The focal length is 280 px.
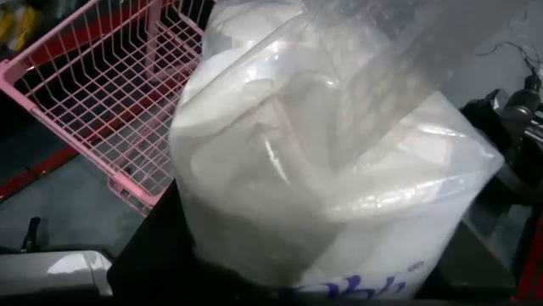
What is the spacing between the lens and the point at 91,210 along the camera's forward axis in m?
1.014

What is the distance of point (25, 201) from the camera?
3.111ft

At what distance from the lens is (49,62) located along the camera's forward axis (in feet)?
2.263

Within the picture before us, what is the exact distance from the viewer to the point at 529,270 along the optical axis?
1318mm

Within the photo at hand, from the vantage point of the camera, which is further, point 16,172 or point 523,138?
point 523,138

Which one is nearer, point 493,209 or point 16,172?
point 16,172

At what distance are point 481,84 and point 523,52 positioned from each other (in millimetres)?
594

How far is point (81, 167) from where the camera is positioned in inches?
40.44

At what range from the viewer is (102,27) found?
0.718m

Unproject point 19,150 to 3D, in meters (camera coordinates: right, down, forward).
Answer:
(-0.841, -0.008, 0.935)

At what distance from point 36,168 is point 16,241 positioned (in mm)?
243

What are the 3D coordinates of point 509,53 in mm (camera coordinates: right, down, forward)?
(1651, -684, 1923)

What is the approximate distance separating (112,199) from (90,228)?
119 millimetres

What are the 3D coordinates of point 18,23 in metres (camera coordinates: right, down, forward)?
(-0.537, -0.277, 0.597)

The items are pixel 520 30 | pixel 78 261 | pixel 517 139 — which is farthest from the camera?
pixel 520 30

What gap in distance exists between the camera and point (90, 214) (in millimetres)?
1010

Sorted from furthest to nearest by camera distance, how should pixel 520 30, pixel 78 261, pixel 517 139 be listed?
1. pixel 520 30
2. pixel 517 139
3. pixel 78 261

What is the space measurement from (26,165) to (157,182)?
0.415 metres

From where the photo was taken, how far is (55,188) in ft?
3.235

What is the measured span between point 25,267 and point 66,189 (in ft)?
1.068

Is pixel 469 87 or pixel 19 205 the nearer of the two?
pixel 19 205

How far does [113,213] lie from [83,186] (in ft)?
0.473

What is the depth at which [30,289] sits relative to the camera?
28.67 inches
